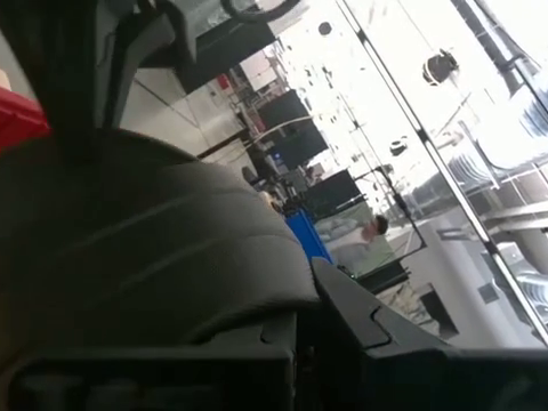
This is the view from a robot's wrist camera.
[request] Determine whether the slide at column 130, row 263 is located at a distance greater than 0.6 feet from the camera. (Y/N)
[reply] N.
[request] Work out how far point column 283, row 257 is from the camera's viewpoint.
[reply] 0.3 feet.
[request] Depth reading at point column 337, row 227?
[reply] 12.0 feet.
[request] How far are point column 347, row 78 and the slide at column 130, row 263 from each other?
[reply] 13.5 feet.
